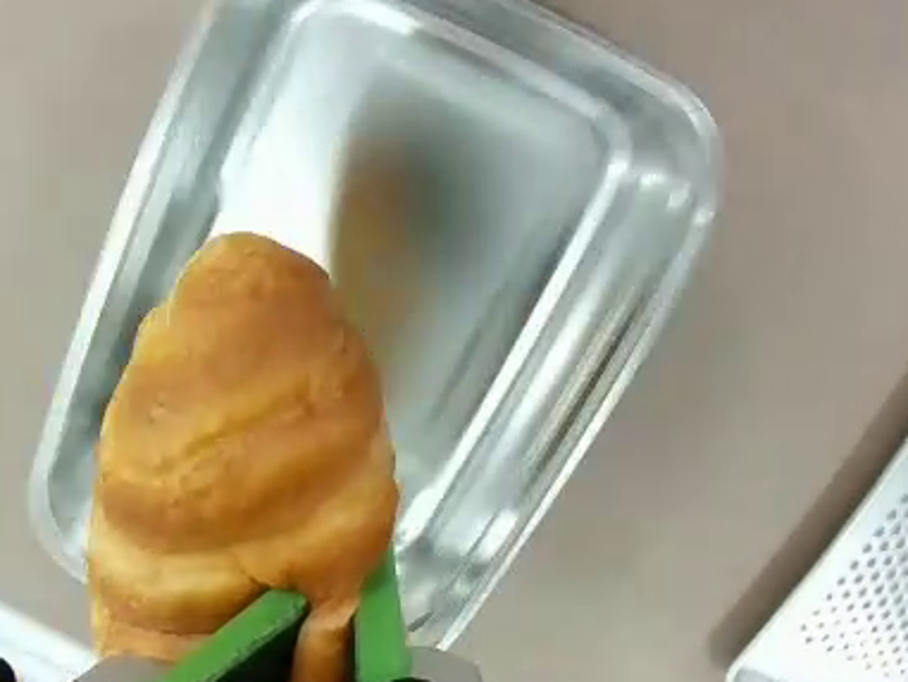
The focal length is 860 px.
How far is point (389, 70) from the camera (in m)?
0.232
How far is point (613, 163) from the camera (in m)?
0.232
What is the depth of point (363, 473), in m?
0.130
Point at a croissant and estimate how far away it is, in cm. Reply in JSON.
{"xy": [246, 482], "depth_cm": 12.4}
